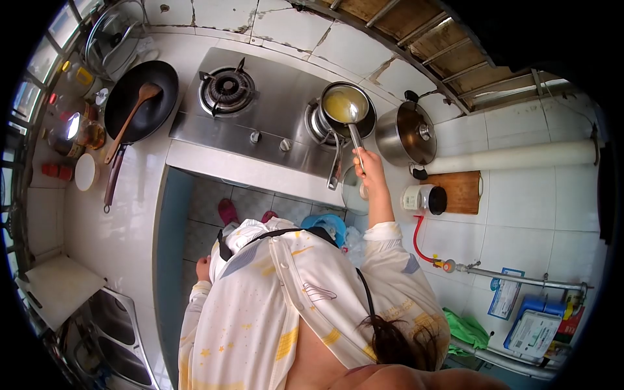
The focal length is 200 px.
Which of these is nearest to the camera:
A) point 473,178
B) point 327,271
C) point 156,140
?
point 327,271

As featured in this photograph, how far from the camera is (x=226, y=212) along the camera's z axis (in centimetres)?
124.8

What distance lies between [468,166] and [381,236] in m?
0.566

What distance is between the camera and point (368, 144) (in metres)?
0.824

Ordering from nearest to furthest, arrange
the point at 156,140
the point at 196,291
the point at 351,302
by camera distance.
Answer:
1. the point at 351,302
2. the point at 196,291
3. the point at 156,140

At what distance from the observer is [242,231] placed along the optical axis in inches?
19.51

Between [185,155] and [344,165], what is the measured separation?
0.561 m

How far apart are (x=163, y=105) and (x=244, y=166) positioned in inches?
14.82

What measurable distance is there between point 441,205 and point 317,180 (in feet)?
1.745

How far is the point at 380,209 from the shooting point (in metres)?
0.452

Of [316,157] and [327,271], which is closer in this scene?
[327,271]

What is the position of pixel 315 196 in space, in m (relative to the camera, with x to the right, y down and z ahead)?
(0.026, 0.010, 0.710)

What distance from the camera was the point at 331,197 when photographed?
2.389ft

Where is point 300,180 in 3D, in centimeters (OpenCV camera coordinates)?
(-2.8, -4.3, 69.5)

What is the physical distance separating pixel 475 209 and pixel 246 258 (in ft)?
2.747

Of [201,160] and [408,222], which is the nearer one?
[201,160]

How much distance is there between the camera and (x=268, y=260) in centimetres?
34.3

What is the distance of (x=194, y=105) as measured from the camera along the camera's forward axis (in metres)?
0.543

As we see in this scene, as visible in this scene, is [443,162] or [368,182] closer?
[368,182]

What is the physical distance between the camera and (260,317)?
0.215m

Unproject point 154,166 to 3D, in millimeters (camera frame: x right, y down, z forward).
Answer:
(-496, -86, 497)

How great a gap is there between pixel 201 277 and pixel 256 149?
44.9 cm

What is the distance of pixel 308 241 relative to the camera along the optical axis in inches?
16.15
